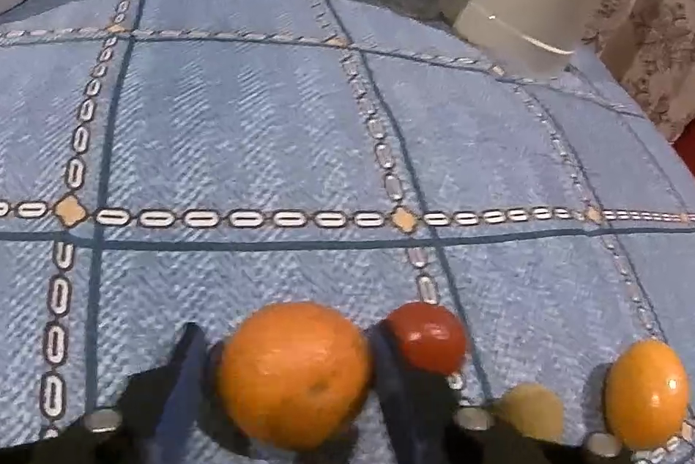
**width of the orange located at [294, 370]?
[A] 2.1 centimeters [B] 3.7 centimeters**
B

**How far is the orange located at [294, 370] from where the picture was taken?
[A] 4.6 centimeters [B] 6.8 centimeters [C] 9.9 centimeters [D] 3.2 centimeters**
C

